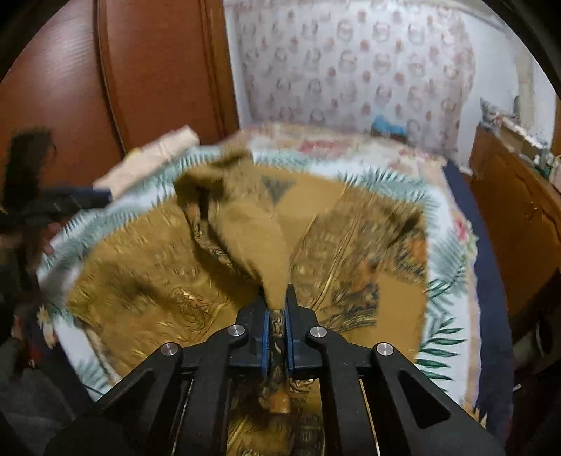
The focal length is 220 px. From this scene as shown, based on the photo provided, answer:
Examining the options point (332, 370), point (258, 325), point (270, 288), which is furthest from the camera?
point (270, 288)

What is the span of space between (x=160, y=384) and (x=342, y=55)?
219.8cm

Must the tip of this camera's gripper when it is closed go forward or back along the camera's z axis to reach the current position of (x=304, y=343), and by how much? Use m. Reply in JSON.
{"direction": "back", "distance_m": 0.054}

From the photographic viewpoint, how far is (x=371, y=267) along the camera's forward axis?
17.1cm

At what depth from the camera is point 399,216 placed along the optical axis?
0.20 metres

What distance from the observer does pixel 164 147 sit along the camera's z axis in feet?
1.44

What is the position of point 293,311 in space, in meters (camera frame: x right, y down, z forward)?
(0.009, 0.036, 0.094)

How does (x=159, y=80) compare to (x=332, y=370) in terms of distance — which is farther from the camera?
(x=159, y=80)

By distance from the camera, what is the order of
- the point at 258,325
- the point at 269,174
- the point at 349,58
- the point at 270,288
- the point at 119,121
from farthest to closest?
the point at 349,58, the point at 119,121, the point at 269,174, the point at 270,288, the point at 258,325

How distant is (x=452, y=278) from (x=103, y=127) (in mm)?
1195

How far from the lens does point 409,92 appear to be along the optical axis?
4.316ft

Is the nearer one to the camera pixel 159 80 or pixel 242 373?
pixel 242 373

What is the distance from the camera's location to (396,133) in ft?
4.91

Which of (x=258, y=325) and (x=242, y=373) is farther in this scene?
(x=258, y=325)

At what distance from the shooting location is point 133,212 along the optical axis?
316 mm

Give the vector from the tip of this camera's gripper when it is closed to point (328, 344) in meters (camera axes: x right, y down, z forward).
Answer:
(0.019, 0.004, -0.059)

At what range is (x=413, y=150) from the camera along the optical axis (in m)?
1.08

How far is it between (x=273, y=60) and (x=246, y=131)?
1079 mm

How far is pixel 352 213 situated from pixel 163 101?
1.15 meters

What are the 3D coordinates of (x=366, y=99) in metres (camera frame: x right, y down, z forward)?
(0.836, -1.216, 1.573)

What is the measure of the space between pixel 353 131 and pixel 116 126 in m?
1.93

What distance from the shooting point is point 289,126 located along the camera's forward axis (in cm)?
142.7

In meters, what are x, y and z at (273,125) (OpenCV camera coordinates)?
(-0.007, -0.771, 1.422)

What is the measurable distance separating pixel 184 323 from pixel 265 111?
2380 mm

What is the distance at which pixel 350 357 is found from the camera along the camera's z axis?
6.3 centimetres

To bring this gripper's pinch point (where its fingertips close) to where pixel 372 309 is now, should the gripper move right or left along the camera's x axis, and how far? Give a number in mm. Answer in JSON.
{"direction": "right", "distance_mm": 72}

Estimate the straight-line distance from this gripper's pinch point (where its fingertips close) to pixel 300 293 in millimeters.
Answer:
48
